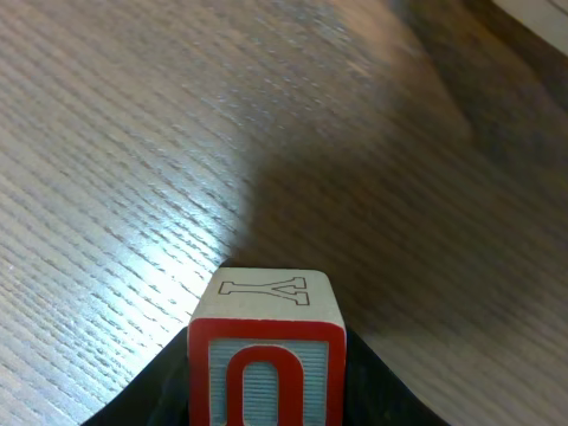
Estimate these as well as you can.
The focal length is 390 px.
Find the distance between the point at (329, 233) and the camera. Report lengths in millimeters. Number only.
100

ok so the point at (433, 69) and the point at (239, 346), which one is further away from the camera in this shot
point at (433, 69)

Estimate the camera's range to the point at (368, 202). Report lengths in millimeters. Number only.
98

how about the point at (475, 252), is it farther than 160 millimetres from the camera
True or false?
false

